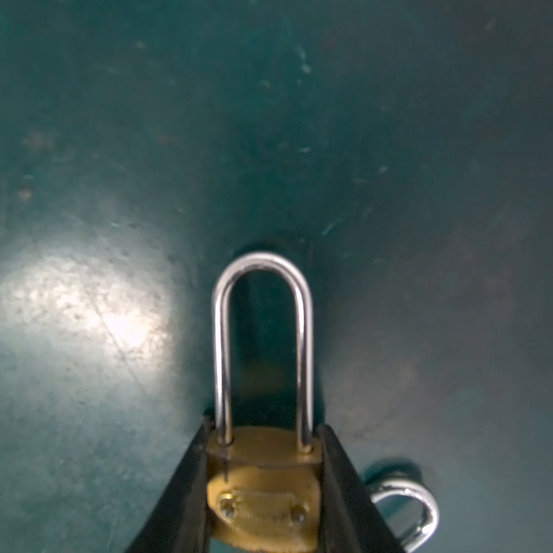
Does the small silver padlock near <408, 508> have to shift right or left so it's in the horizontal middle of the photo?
left

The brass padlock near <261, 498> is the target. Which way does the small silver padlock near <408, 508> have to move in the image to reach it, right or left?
left

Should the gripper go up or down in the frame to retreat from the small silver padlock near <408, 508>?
up

